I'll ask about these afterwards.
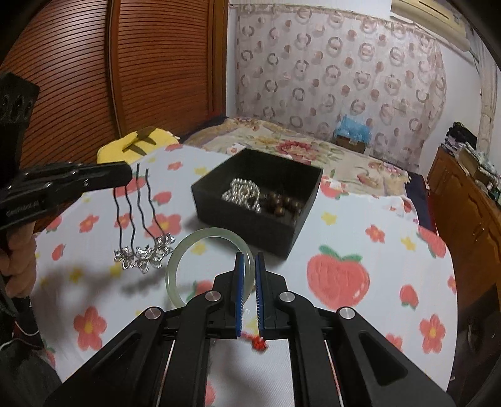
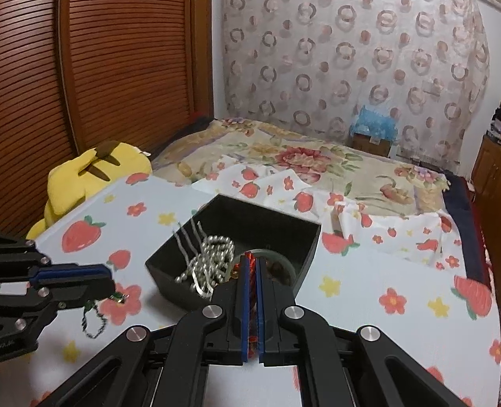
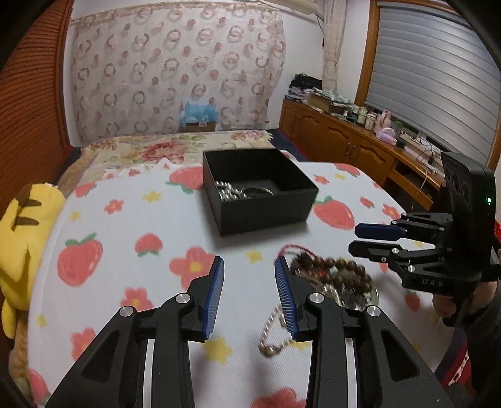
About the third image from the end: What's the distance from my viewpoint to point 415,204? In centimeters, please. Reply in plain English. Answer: As far as I can tell, point 415,204 is 73.2 cm from the camera.
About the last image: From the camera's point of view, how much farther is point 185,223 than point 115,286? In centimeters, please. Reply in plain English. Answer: Seen from the camera, point 185,223 lies further off than point 115,286 by about 8.3 cm.
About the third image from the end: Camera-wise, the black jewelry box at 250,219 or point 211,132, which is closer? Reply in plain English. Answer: Of the two, the black jewelry box at 250,219 and point 211,132, the one nearest the camera is the black jewelry box at 250,219.
